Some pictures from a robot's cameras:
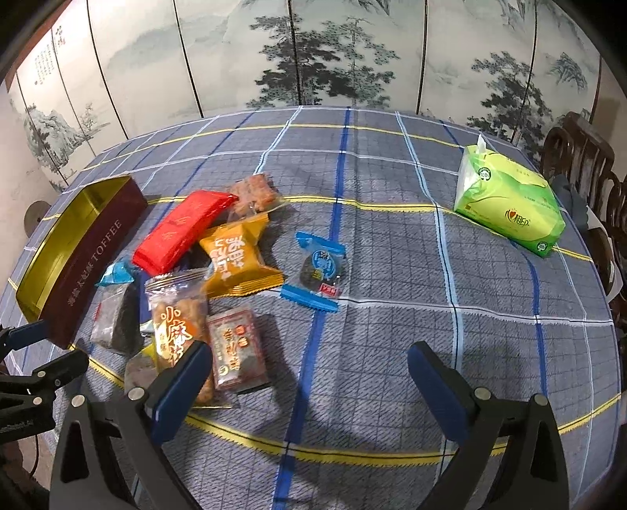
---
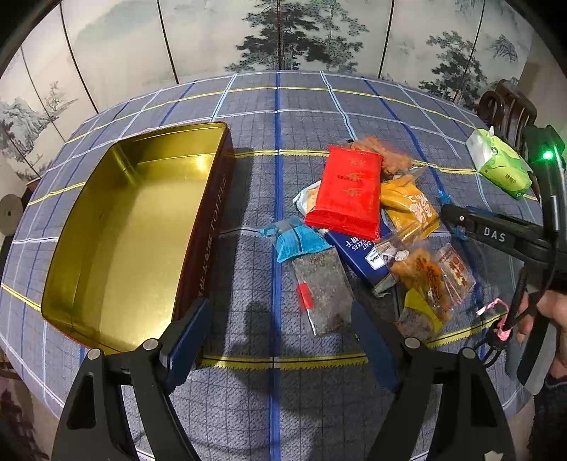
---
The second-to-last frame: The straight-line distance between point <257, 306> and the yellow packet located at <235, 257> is 4 cm.
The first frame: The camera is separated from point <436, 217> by 21 cm.
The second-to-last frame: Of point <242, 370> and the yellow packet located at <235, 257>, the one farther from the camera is the yellow packet located at <235, 257>.
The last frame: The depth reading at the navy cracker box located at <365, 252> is 17 cm.
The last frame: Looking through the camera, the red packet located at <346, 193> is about 18 cm away.
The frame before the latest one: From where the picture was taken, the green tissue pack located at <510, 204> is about 17 cm away.
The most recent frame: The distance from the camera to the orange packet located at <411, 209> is 17 cm.
